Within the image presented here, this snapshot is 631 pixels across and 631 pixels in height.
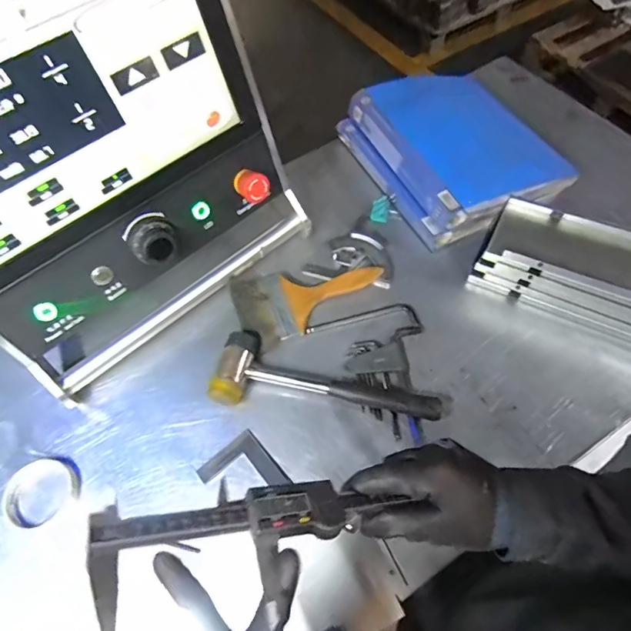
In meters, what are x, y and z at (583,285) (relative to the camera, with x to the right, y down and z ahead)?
(0.349, -0.039, 0.570)

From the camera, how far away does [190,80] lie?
19.64 inches

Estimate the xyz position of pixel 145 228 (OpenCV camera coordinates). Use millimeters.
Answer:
(-214, -109, 549)

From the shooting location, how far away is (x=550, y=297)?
0.614 metres

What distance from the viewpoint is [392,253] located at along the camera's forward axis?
2.308ft

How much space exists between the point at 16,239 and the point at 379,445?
480mm

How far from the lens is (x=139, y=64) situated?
1.506 ft

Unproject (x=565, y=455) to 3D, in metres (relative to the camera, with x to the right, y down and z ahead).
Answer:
(0.306, 0.172, 0.536)

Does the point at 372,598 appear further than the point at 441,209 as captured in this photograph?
No

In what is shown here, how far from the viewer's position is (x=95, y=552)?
0.260 m

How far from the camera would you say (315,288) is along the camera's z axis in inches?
25.65

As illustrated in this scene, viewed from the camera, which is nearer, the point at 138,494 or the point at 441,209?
the point at 138,494

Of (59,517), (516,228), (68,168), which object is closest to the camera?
(68,168)

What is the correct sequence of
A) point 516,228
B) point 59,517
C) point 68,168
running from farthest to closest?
1. point 516,228
2. point 59,517
3. point 68,168

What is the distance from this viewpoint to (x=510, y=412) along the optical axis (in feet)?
1.865

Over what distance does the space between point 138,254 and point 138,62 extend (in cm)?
21.5

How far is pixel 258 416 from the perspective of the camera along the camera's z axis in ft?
1.946

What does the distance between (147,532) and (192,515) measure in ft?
0.097

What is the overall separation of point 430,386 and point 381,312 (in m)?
0.134

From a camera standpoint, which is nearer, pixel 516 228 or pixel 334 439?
pixel 334 439

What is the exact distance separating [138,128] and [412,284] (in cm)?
42.8

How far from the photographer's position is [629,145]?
0.776 metres

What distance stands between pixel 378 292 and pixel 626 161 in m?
0.513
